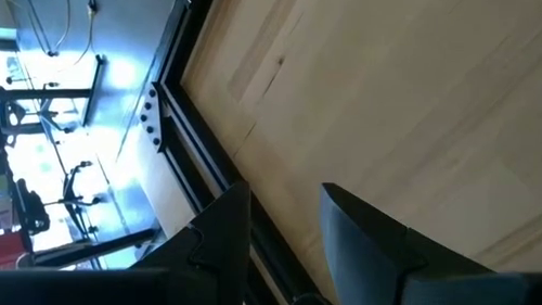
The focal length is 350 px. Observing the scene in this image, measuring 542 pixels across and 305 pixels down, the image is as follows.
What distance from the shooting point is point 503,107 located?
189 millimetres

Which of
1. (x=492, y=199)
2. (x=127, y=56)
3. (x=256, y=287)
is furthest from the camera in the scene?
(x=127, y=56)

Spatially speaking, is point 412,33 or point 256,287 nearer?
point 412,33

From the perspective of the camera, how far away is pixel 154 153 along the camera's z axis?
0.437 metres

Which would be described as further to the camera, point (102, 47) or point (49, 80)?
point (49, 80)

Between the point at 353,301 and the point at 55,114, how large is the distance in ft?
12.922

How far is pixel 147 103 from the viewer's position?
418mm

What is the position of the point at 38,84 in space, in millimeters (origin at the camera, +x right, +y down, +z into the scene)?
(-2487, -729, 3611)

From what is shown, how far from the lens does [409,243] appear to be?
0.070 m

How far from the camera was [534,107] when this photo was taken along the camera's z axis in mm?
179

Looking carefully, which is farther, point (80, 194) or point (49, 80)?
point (49, 80)

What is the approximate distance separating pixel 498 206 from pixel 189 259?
0.195m

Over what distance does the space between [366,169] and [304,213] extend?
0.072 m

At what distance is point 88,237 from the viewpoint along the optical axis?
3.148 metres

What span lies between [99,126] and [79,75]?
0.572m

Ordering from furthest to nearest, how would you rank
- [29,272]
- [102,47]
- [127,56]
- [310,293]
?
[102,47]
[127,56]
[310,293]
[29,272]

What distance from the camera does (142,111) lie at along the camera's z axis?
428 millimetres

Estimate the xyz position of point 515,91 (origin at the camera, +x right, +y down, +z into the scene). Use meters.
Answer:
(0.127, -0.032, 0.184)

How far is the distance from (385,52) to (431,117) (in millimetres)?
52

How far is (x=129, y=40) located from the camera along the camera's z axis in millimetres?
2289

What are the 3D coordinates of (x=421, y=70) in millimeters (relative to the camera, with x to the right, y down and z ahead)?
(92, -51, 216)

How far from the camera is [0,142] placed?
1.950m

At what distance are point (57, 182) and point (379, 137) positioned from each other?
3594 mm
